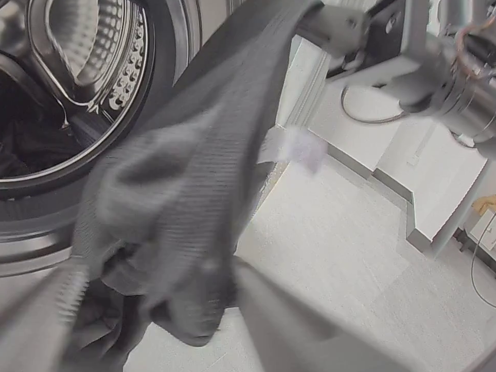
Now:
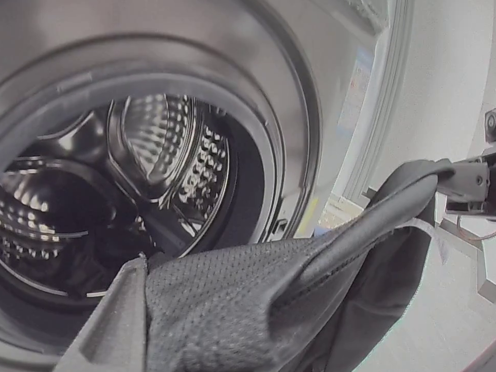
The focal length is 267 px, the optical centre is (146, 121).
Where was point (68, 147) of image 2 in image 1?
out of view
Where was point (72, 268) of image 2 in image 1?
out of view
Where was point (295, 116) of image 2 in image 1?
out of view
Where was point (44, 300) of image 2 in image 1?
out of view
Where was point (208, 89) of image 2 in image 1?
out of view
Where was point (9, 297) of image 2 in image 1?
out of view
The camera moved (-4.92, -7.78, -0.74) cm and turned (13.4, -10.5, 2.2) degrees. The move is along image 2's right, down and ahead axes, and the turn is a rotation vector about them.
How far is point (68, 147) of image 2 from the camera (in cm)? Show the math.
Match in image 1: out of view, so can't triangulate
Depth ≈ 46.6 cm
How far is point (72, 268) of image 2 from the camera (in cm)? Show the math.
Match in image 1: out of view, so can't triangulate
Depth ≈ 36.5 cm
